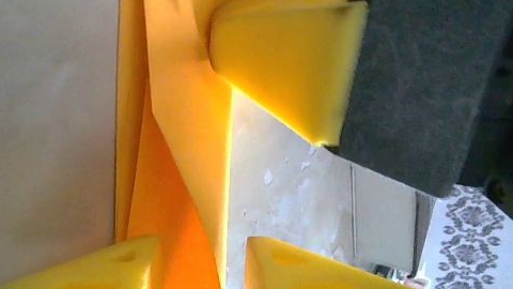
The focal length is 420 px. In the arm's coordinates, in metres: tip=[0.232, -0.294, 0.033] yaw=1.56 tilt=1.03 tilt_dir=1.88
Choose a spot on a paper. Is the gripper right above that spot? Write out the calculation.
Paper: at (186, 3)
Spot straight below the gripper: (173, 245)
Gap right in the image ≈ 0.016 m
Gap up in the image ≈ 0.056 m
Image right, in the arm's axes = (cos(yaw), sin(yaw)) = (cos(1.56), sin(1.56)) = (0.011, 1.000)
Image up, in the arm's axes = (-sin(yaw), cos(yaw)) = (-1.000, 0.011)
Move = gap right · image right + gap up · image up = 0.016 · (0.011, 1.000) + 0.056 · (-1.000, 0.011) = (-0.056, 0.017) m
New position = tip + move = (0.232, -0.294) + (-0.056, 0.017) = (0.176, -0.277) m
Distance to move = √((-0.056)² + 0.017²) = 0.059 m
Lined up (within 0.02 m)? 0.059 ≥ 0.02, so no
